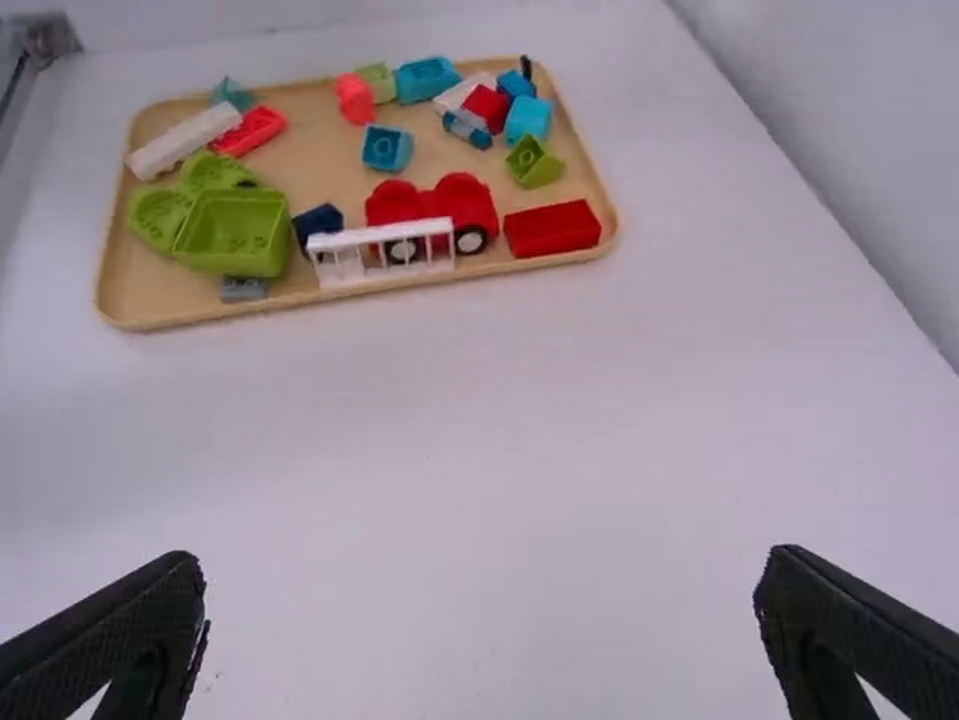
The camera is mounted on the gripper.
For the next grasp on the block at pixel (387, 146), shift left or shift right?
I'd say left.
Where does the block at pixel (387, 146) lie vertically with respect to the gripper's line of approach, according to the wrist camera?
You need 2.6 cm up.
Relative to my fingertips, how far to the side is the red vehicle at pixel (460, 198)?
Should be 1.8 cm left.
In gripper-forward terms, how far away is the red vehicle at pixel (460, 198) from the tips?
Something like 36.9 cm.
